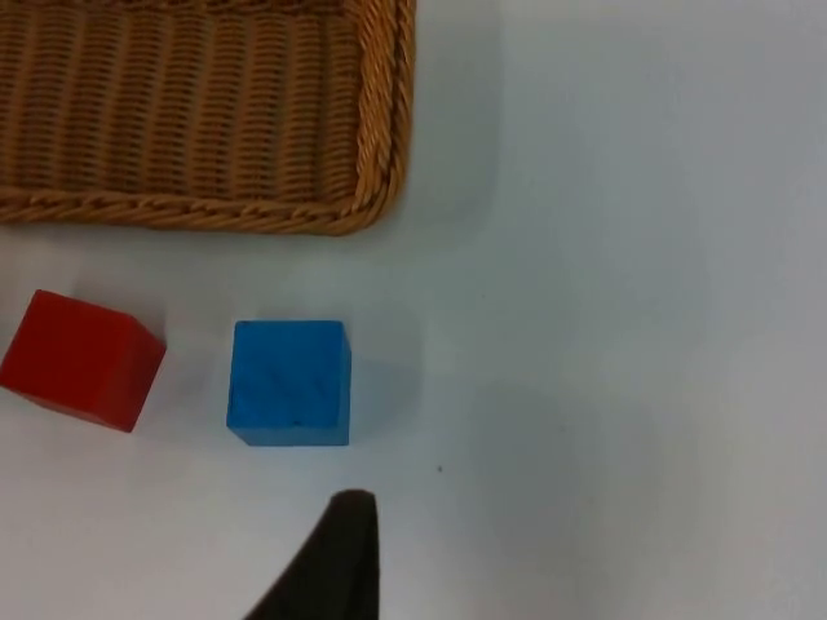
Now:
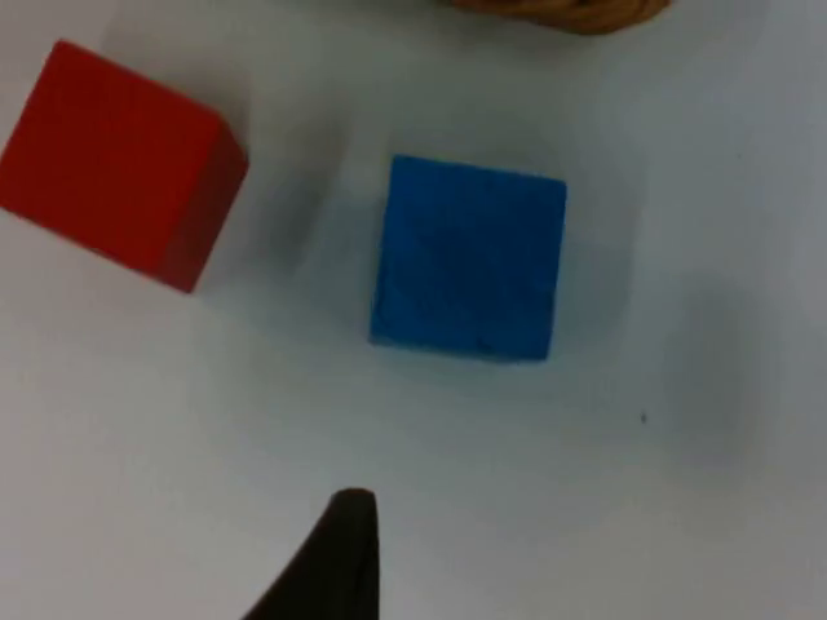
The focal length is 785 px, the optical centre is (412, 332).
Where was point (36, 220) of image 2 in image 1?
[25, 392]
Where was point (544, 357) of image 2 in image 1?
[337, 425]
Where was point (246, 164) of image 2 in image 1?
[164, 348]
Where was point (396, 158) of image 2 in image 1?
[237, 322]
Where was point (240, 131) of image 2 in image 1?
[160, 328]
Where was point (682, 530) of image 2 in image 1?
[479, 544]
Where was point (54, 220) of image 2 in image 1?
[36, 390]
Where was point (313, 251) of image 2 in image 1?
[210, 395]
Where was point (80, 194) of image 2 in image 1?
[51, 373]
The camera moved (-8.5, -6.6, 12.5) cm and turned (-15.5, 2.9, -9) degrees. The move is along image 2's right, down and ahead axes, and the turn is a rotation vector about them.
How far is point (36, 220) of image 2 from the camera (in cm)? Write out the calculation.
Match in image 1: (25, 392)
Lens distortion: small
Without the rotation = (25, 392) rotated by (15.5, -2.9, 9) degrees = (-25, 108)
Disparity in y = 108 − 220 = -112 px
Pixels from centre = 108 − 332 = -224 px
Depth = (focal length × move down − pixels from centre × move ahead) / disparity = (785 × (-6.6) − (-224) × 12.5) / (-112) = (-5181 − (-2800)) / (-112) = -2381 / (-112) = 21.3 cm
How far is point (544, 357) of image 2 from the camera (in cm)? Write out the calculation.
Match in image 1: (337, 425)
Lens distortion: small
Without the rotation = (337, 425) rotated by (15.5, -2.9, 9) degrees = (299, 196)
Disparity in x = 299 − 544 = -245 px
Pixels from centre = 299 − 412 = -113 px
Depth = (focal length × move right − pixels from centre × move ahead) / disparity = (785 × (-8.5) − (-113) × 12.5) / (-245) = (-6672.5 − (-1412.5)) / (-245) = -5260 / (-245) = 21.5 cm
